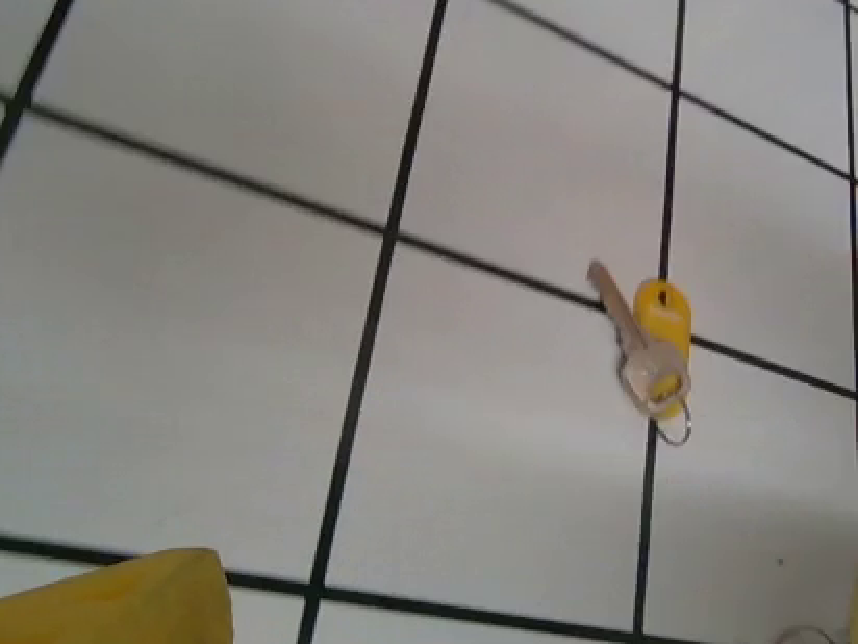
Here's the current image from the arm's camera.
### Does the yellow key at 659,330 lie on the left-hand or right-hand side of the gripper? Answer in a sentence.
The yellow key at 659,330 is positioned to the gripper's right.

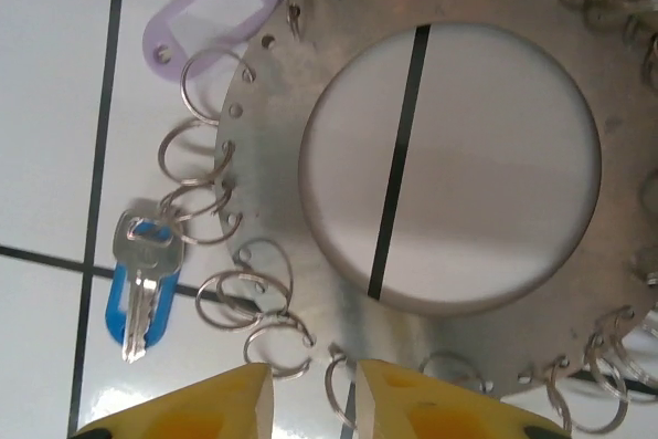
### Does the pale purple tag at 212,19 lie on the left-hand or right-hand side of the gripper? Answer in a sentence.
The pale purple tag at 212,19 is positioned to the gripper's left.

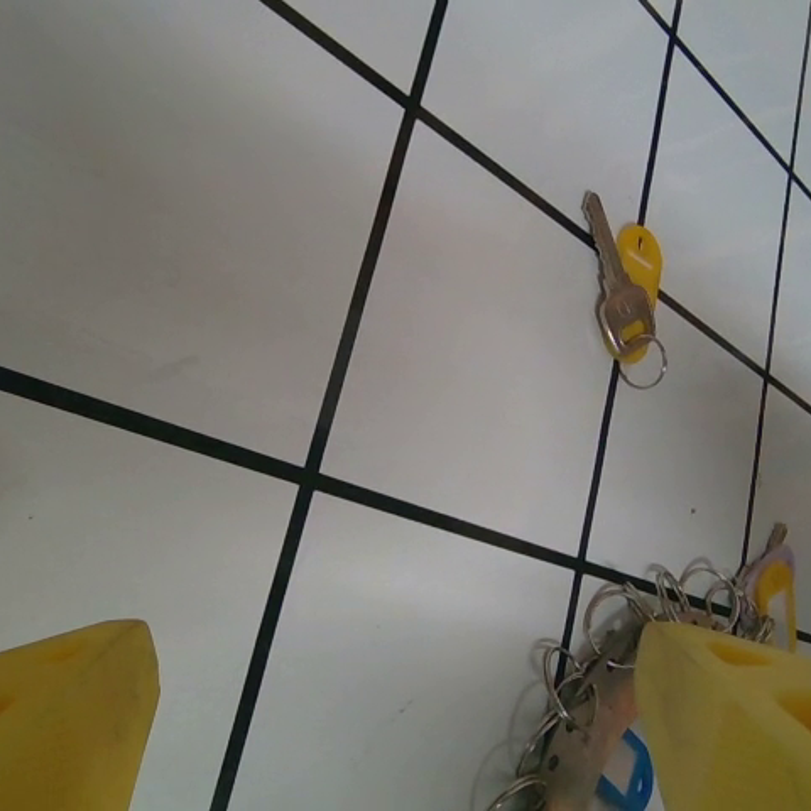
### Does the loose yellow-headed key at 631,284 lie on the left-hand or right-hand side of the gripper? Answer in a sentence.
The loose yellow-headed key at 631,284 is positioned to the gripper's right.

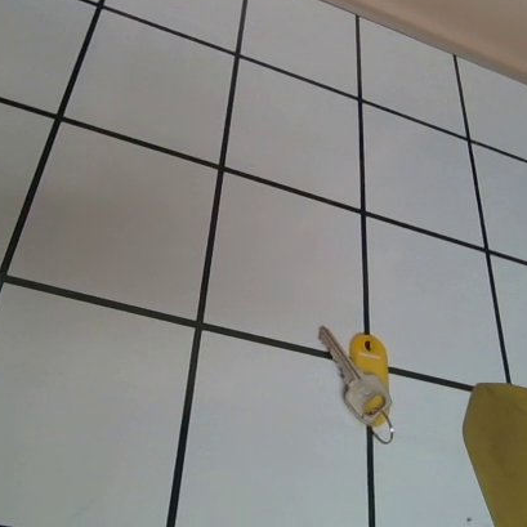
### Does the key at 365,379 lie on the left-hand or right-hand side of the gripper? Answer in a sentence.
The key at 365,379 is positioned to the gripper's right.

